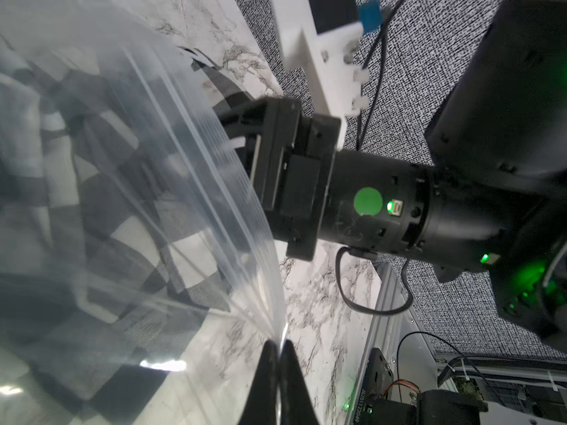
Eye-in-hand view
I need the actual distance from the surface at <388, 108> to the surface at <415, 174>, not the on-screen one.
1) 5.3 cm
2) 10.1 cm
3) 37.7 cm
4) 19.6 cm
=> 3
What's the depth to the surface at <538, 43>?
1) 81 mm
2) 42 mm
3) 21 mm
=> 1
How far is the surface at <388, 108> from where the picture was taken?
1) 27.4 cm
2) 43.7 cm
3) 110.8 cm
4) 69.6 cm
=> 2
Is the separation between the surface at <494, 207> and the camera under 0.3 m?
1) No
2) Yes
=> 2
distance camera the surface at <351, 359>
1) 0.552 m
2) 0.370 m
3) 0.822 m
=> 2
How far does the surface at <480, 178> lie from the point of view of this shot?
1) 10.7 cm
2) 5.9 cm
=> 1
